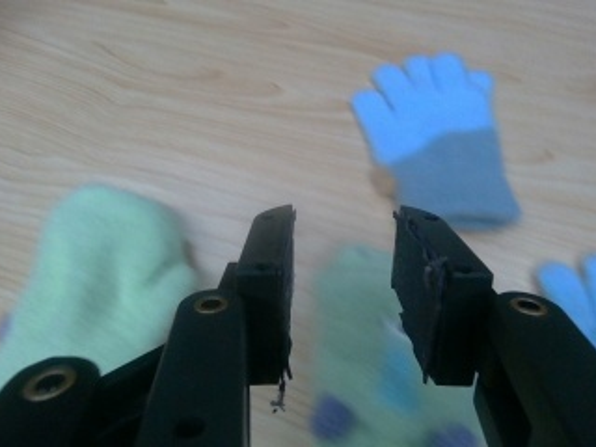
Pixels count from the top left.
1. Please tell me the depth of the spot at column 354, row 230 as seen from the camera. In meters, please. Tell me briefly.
About 0.208 m.
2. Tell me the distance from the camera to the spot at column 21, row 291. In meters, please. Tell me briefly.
It's about 0.194 m away.
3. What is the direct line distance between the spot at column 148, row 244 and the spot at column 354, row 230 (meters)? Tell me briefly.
Estimated: 0.099 m.
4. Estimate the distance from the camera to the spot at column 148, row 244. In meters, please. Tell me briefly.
Somewhere near 0.177 m.
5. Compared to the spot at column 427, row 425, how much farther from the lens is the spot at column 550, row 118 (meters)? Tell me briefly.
I'd say 0.097 m.
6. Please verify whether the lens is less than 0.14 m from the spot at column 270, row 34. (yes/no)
no
